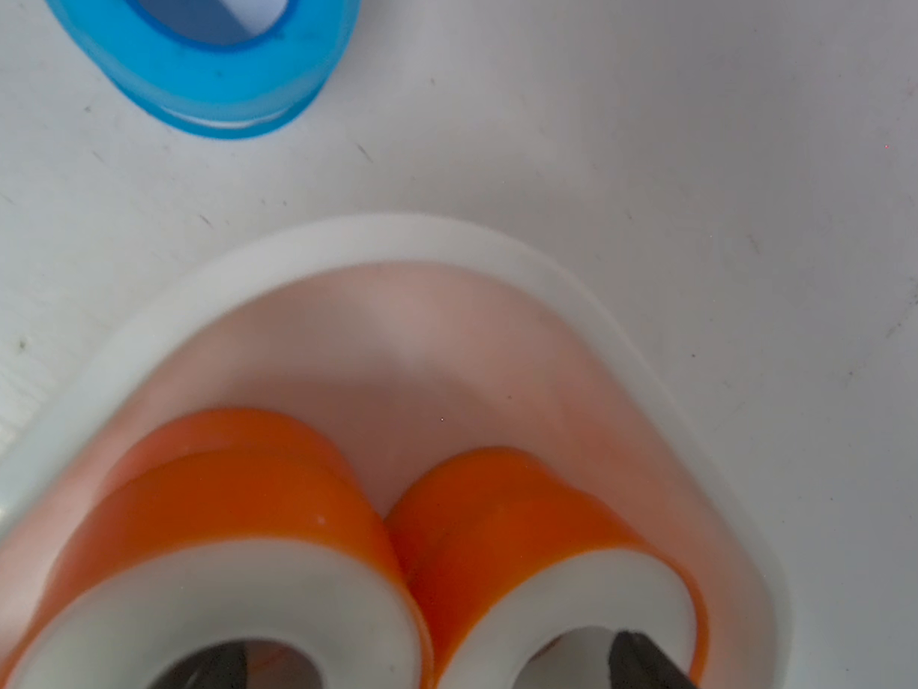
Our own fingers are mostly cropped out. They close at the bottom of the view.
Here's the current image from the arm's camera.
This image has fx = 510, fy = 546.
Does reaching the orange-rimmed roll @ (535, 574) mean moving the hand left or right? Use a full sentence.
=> To line up with the orange-rimmed roll @ (535, 574), the gripper must shift right.
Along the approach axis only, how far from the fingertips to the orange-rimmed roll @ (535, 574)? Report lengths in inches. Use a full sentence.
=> The approach-axis offset between the TCP and the orange-rimmed roll @ (535, 574) is 0.4 inches.
